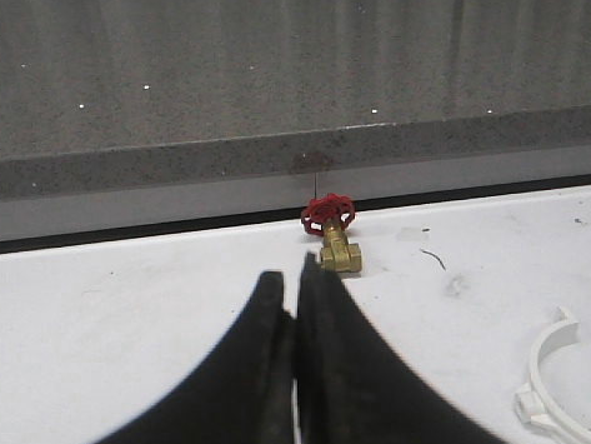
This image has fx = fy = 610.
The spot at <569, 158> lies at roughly 63 cm from the camera.
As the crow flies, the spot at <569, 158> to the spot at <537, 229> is 10 cm.
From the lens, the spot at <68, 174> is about 56 cm away.
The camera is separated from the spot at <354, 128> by 57 cm.
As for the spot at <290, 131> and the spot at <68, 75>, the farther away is the spot at <68, 75>.
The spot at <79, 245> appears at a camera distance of 59 cm.
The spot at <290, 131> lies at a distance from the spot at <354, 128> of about 6 cm.
